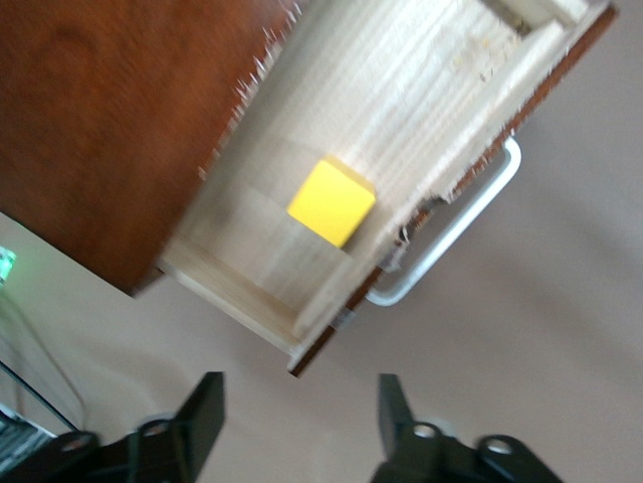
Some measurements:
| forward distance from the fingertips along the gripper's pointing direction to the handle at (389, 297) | 17.1 cm |
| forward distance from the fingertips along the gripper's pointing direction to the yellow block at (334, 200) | 13.6 cm |
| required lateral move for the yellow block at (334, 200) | Right |
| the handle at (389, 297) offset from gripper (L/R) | Right 6.5 cm |
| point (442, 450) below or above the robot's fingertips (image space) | Below |
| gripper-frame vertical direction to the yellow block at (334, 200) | Up |
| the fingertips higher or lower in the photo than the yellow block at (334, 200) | Lower |
